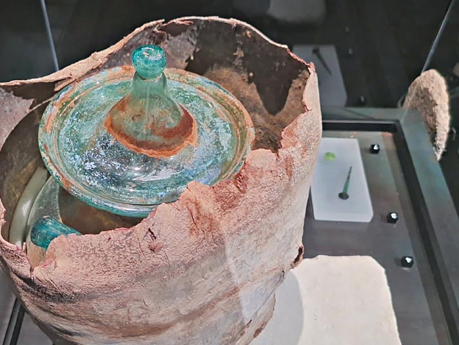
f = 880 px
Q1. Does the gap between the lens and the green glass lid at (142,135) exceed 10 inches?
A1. yes

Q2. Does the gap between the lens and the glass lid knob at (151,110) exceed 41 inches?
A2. no

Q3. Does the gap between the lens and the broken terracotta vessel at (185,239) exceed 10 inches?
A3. yes

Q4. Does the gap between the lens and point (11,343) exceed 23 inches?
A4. yes

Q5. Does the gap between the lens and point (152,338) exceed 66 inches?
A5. no

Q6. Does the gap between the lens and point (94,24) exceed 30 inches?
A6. yes

